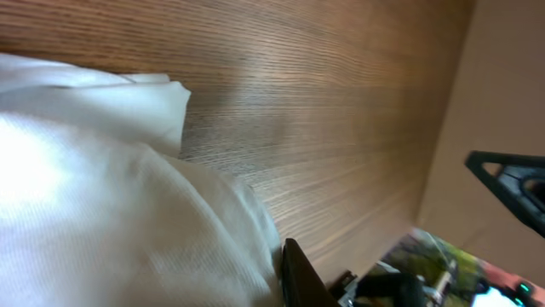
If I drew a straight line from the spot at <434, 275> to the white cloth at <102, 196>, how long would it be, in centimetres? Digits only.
234
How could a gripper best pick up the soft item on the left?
Pinch a raised fold and lift gently.
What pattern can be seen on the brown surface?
It has a streaky wood grain pattern of darker and lighter lines.
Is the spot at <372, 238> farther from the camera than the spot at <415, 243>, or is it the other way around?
spot at <415, 243>
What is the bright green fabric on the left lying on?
The fabric on the left is white, not bright green, and it is lying on a brown wood-grain surface.
